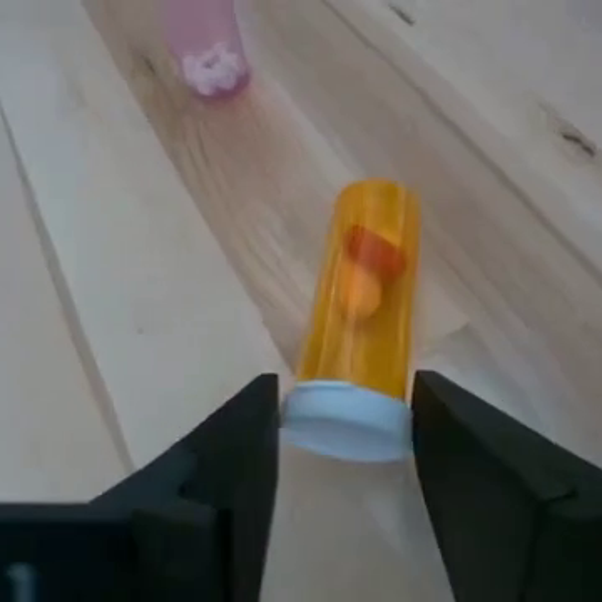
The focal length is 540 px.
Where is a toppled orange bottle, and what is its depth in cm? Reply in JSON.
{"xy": [345, 403], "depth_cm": 9.9}
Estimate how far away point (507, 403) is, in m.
0.12
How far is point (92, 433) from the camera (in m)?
0.13
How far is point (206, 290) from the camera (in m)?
0.15
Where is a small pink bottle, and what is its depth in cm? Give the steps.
Position in the image: (204, 39)
Edges: (173, 53), (240, 37)
Apparent span = √((240 - 173)² + (53 - 37)²) = 69 px
Actual span ≈ 2.1 cm
Distance from the camera = focal length × actual span / apparent span = 540 × 2.1 / 69 = 16.4 cm
